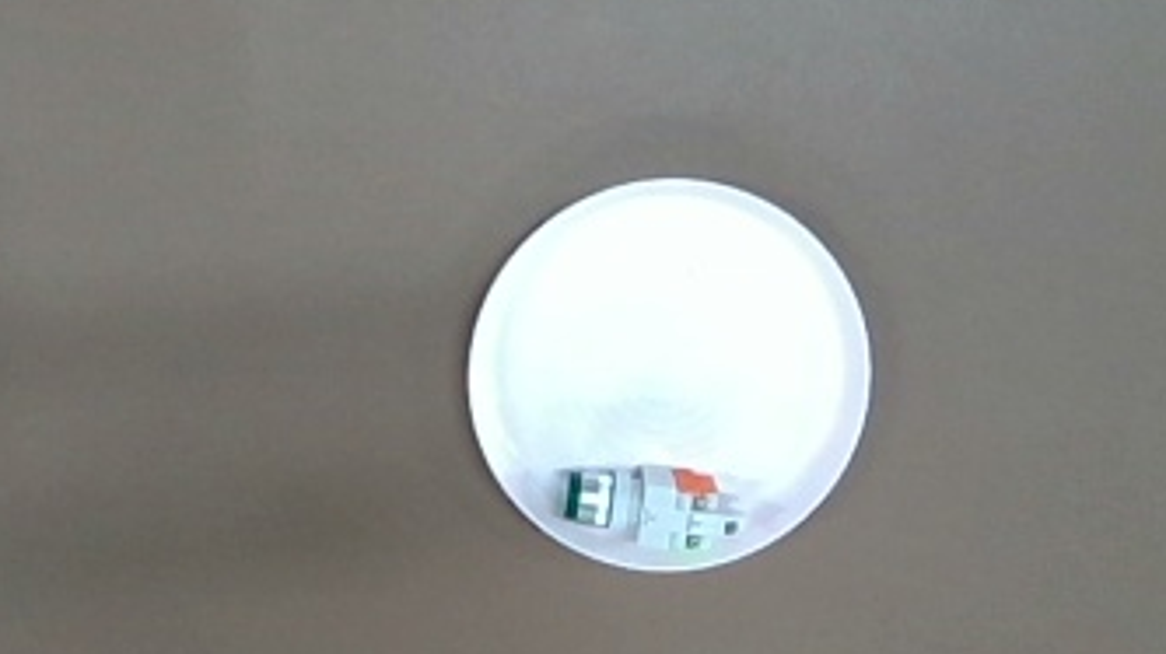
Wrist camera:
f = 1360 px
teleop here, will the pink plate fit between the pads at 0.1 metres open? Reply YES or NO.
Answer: NO.
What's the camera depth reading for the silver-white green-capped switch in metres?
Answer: 0.617
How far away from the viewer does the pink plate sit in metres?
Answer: 0.626
